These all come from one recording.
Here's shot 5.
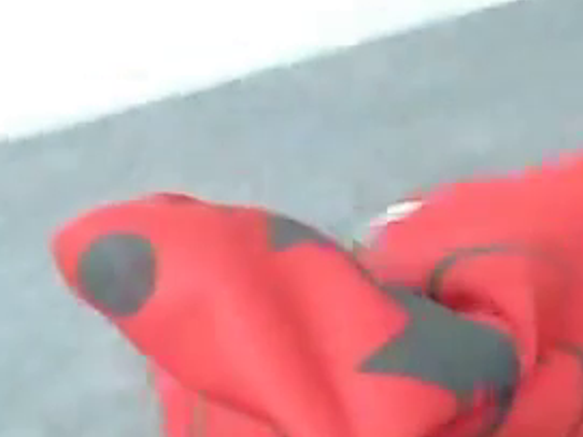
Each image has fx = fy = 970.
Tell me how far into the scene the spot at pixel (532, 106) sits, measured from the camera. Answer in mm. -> 433
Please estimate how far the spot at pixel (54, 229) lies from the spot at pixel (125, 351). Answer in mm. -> 76
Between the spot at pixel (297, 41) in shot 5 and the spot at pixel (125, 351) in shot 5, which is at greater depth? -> spot at pixel (297, 41) in shot 5
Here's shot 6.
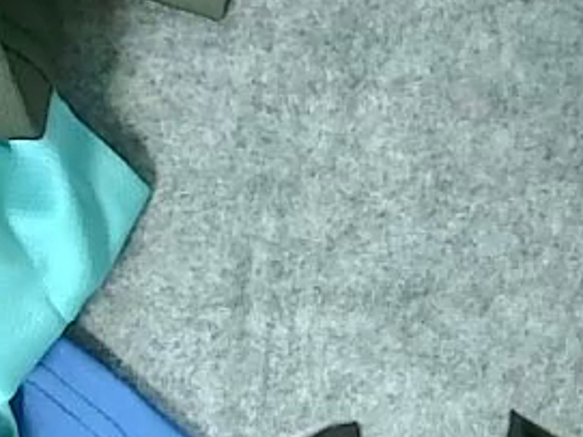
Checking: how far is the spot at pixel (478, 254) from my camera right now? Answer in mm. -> 230
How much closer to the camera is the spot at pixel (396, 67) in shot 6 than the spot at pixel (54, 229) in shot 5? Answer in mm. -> 227
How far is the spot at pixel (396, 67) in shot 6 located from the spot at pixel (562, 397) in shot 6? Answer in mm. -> 89
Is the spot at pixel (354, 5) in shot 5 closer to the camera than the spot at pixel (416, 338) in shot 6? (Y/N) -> N
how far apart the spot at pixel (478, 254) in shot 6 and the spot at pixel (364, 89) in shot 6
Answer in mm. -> 48
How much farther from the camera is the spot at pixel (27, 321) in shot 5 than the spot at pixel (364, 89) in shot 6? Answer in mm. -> 199
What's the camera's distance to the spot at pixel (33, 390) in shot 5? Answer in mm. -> 409
